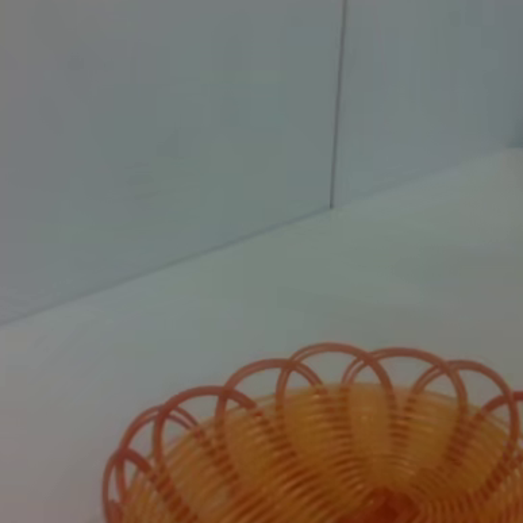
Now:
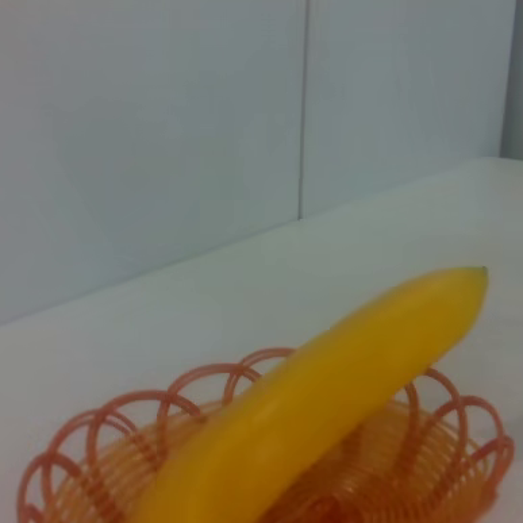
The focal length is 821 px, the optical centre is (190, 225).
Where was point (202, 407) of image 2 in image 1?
[257, 401]
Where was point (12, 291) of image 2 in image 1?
[56, 282]
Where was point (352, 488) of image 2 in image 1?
[404, 480]
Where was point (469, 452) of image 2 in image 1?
[521, 445]
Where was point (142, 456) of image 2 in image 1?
[203, 450]
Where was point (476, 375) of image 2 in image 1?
[517, 367]
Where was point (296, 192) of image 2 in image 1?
[328, 182]
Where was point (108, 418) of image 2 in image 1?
[172, 413]
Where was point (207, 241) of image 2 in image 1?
[241, 231]
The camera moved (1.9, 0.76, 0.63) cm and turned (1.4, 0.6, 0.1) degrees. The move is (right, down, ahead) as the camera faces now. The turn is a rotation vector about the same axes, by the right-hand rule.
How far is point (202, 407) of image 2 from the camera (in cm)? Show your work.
Match in image 1: (257, 401)
Lens distortion: small
Corrected for the turn = (257, 401) rotated by (-1.4, -0.6, -0.1) degrees = (249, 422)
Shift in x = 249 - 202 = 47 px
Pixels from centre = 249 - 190 = 59 px
Depth = (focal length * move right - pixels from centre * move ahead) / shift = (821 * 1.9 - 59 * 0.63) / 47 = (1559.9 - 37.17) / 47 = 1522.73 / 47 = 32.4 cm
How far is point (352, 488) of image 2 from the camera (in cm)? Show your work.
Match in image 1: (404, 480)
Lens distortion: small
Corrected for the turn = (404, 480) rotated by (-1.4, -0.6, -0.1) degrees = (397, 501)
Shift in x = 397 - 352 = 45 px
Pixels from centre = 397 - 190 = 207 px
Depth = (focal length * move right - pixels from centre * move ahead) / shift = (821 * 1.9 - 207 * 0.63) / 45 = (1559.9 - 130.41) / 45 = 1429.49 / 45 = 31.8 cm
